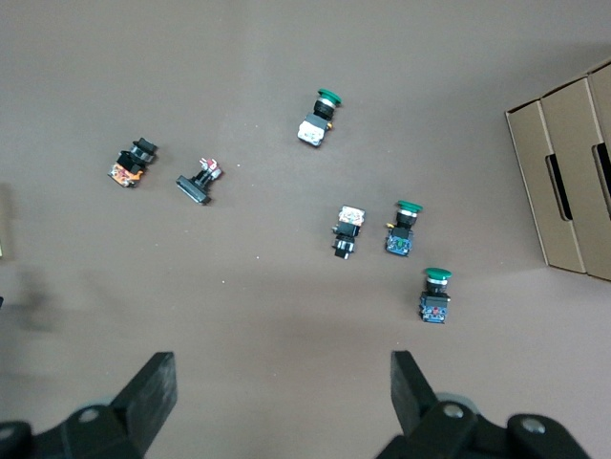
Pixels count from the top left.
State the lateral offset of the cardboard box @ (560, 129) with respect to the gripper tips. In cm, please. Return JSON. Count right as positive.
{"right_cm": 31.4}

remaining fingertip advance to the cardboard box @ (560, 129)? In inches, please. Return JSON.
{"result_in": 11.3}

